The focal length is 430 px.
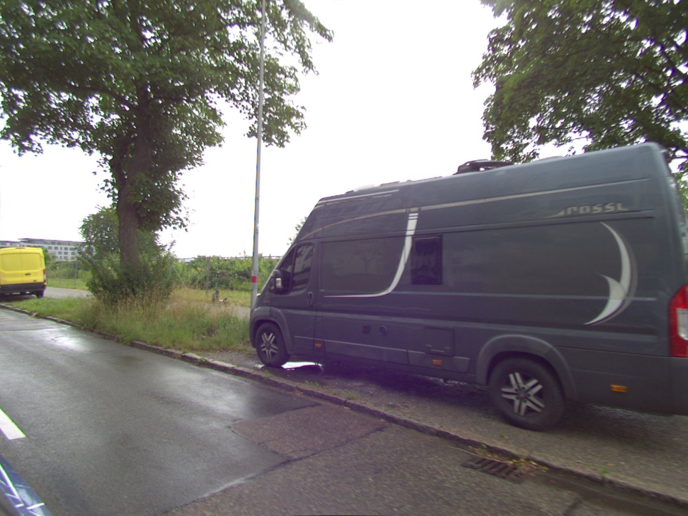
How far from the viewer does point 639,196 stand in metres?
3.73

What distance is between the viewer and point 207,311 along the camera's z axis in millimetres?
10437

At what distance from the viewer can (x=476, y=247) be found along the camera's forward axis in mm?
4623

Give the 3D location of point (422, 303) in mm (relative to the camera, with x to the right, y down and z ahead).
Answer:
(921, 513, 5009)

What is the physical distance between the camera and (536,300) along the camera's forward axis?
4203 mm

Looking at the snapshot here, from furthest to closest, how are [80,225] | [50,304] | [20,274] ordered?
[80,225], [20,274], [50,304]

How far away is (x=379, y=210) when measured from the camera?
560 centimetres

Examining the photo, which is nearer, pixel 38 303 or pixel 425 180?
pixel 425 180

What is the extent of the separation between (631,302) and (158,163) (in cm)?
1232

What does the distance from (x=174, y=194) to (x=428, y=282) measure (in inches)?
412

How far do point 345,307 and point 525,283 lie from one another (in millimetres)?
2359

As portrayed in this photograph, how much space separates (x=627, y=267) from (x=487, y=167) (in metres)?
1.84

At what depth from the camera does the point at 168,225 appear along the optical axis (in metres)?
13.7

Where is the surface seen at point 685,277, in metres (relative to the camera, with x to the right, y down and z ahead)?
(2.77, 0.15, 3.51)

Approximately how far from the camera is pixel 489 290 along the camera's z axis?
452 cm

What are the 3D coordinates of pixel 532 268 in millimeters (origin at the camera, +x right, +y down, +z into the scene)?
(1898, 99, 4335)

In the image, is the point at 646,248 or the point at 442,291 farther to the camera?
the point at 442,291

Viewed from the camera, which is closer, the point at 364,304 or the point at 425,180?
the point at 425,180

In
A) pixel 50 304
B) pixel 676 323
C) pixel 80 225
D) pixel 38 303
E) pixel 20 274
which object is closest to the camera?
pixel 676 323

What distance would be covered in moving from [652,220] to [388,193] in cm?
276

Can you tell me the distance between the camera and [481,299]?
457 cm

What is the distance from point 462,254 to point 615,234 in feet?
4.67

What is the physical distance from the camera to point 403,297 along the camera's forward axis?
17.1 feet
